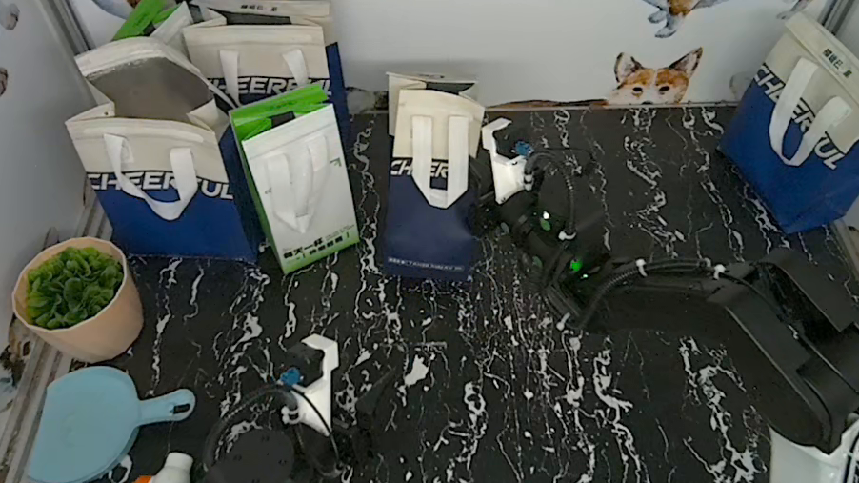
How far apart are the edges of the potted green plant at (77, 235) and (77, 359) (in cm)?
15.8
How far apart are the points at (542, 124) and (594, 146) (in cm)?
9.9
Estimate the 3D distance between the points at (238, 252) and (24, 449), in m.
0.36
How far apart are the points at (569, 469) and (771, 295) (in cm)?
39.2
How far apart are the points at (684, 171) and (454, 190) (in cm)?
47.6
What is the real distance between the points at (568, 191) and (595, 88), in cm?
56.2
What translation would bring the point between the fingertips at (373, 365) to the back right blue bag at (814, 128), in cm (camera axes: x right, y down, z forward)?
59.3, -27.7, 18.5
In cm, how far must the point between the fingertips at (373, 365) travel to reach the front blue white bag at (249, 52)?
46.9
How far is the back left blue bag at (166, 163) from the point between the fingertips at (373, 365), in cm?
35.9
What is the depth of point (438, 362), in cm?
94.7
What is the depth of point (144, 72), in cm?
92.9
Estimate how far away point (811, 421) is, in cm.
50.8
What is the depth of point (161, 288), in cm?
102.3
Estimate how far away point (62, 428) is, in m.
0.90
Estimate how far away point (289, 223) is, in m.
0.92
